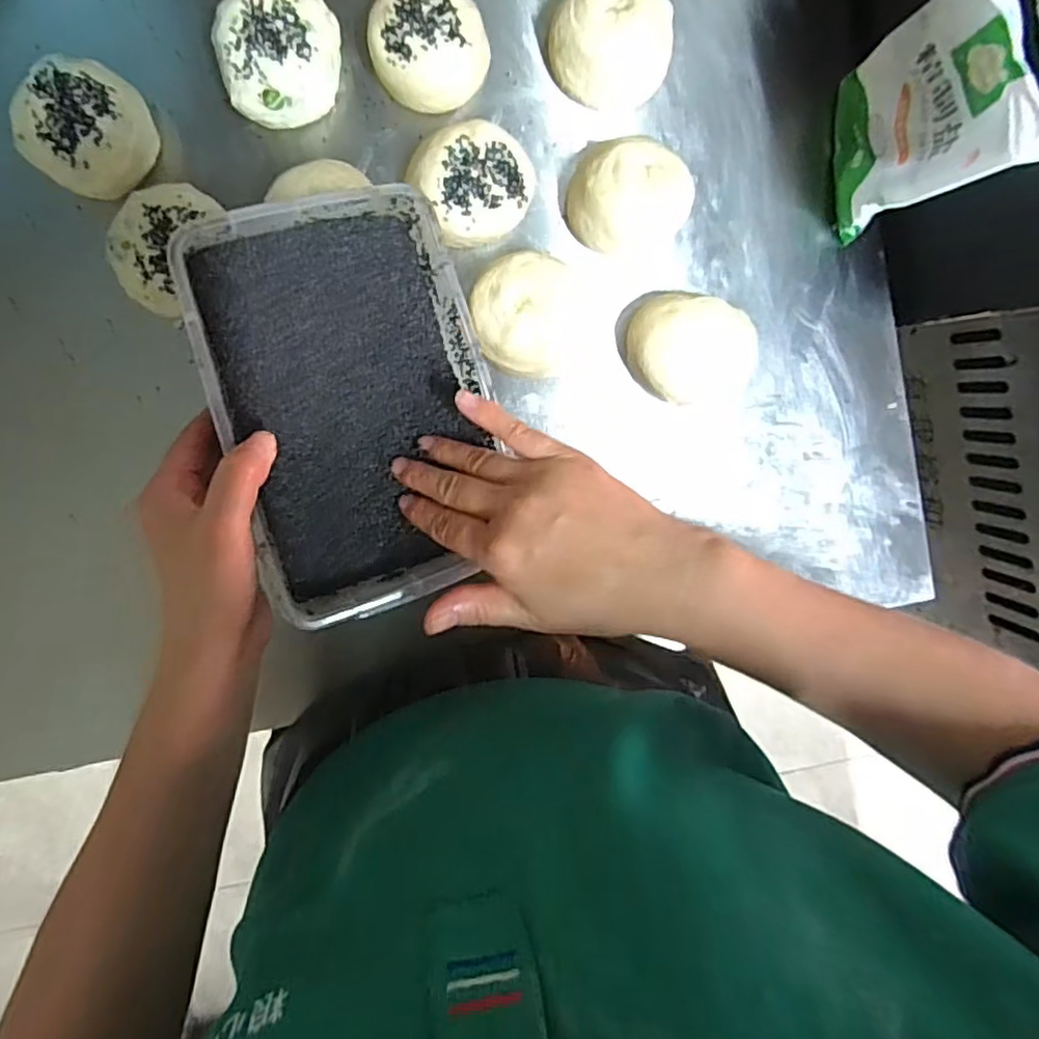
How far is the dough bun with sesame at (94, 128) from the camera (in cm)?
41.5
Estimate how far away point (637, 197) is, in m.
0.411
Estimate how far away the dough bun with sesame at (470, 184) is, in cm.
43.3
